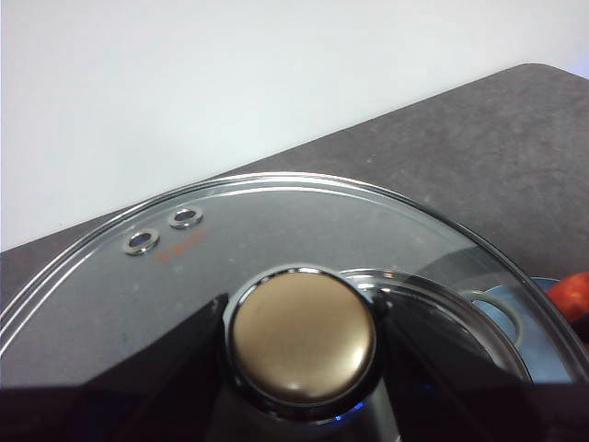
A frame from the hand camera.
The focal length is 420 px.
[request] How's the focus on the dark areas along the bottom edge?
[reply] Blurry and dark.
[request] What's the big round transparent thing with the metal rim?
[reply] It's a glass lid, like one for a pot or pan.
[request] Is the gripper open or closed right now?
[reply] It looks closed around the round knob in the foreground, though the fingers are dark and blurry.
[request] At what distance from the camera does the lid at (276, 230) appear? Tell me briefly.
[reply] Somewhere near 18.9 cm.
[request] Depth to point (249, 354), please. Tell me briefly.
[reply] Roughly 10.3 cm.
